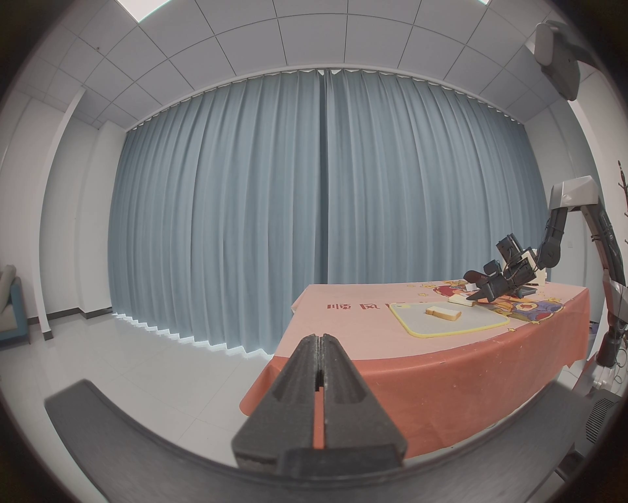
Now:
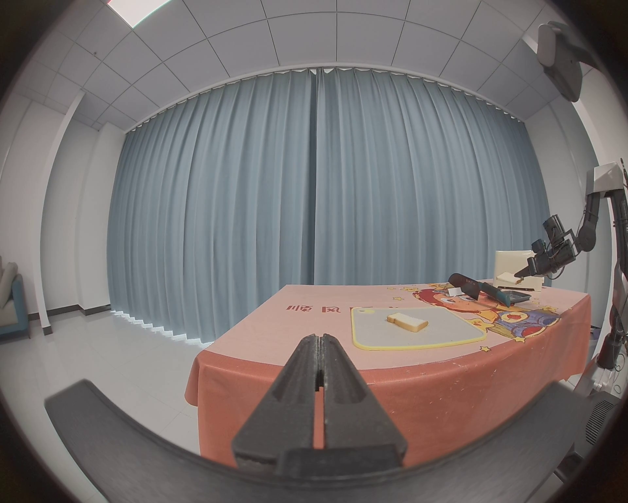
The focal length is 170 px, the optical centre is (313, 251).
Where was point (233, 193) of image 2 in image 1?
[243, 193]
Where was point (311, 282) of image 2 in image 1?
[326, 281]
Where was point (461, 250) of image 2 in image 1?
[466, 248]
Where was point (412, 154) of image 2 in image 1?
[420, 156]
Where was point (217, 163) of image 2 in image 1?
[225, 163]
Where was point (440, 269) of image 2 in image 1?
[447, 267]
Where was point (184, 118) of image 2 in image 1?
[189, 116]
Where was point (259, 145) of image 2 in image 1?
[270, 145]
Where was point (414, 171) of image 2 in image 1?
[421, 173]
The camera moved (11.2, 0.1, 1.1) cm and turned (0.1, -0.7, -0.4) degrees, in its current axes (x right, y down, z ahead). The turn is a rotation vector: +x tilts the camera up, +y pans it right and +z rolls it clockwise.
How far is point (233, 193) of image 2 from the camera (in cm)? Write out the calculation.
In image 1: (243, 193)
Lens distortion: too large to triangulate
Estimated depth ≈ 130.3 cm
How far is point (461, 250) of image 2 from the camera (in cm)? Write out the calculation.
In image 1: (466, 248)
Lens distortion: too large to triangulate
Estimated depth ≈ 116.9 cm
